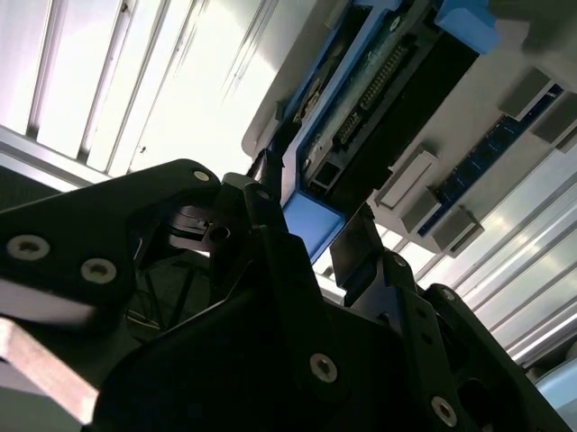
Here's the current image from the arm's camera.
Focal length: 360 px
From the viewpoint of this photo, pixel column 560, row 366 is 0.37m away.
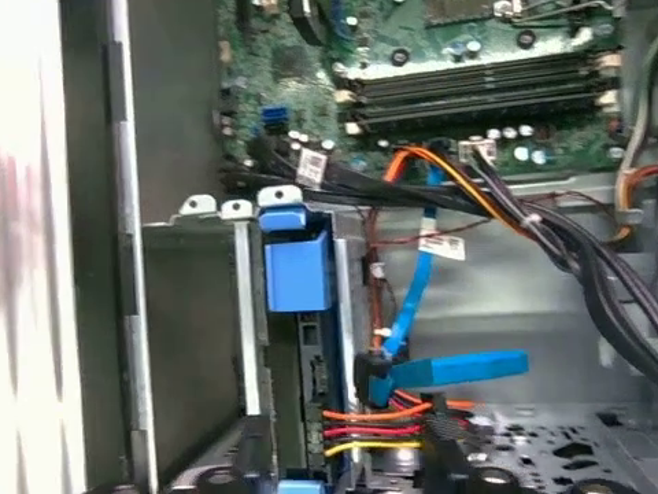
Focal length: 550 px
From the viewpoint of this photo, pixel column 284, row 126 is 0.35m away.
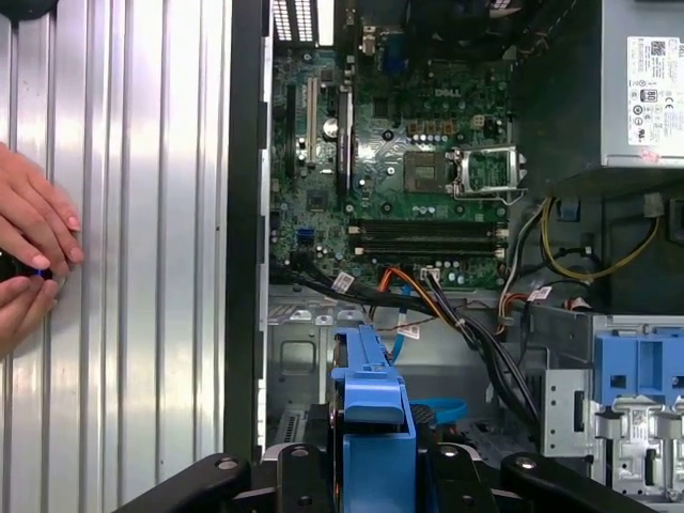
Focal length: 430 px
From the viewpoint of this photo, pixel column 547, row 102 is 0.37m away.
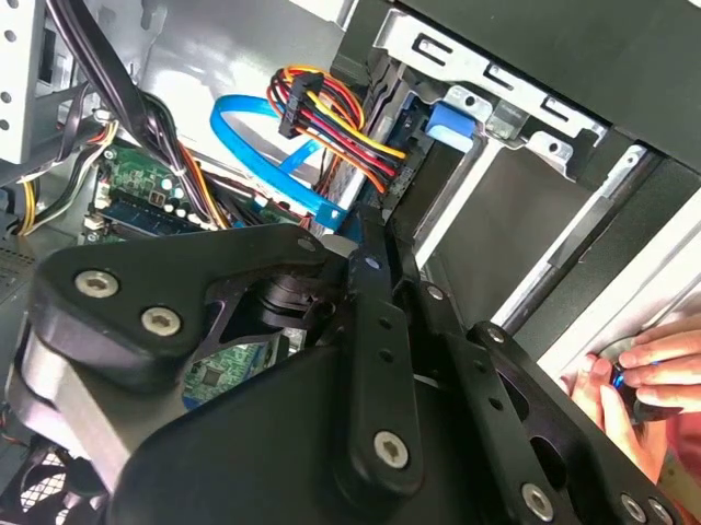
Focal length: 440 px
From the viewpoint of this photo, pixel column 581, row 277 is 0.16m away.
